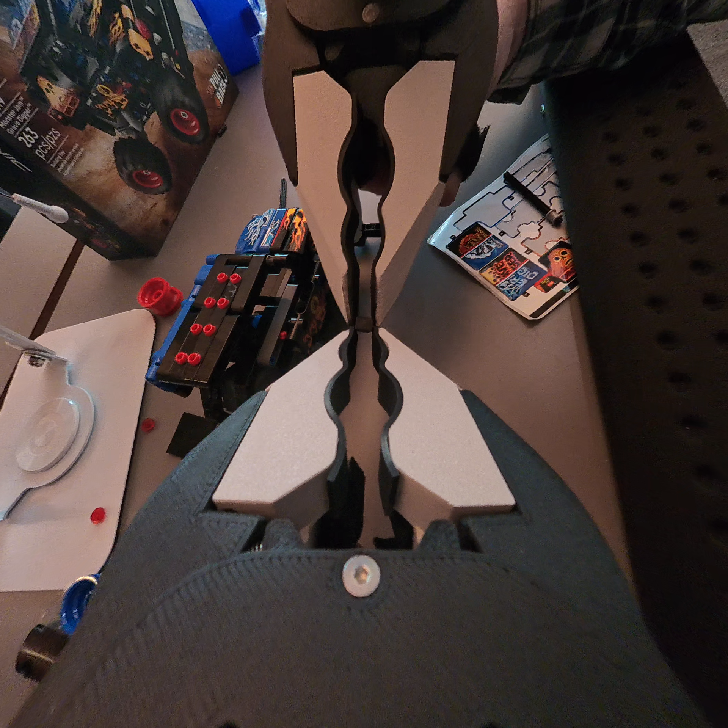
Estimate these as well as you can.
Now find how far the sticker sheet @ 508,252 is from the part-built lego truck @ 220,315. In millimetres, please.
195 mm
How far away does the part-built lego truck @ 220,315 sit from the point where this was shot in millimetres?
It's roughly 153 mm from the lens.
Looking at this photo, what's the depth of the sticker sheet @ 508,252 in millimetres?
That's 219 mm.
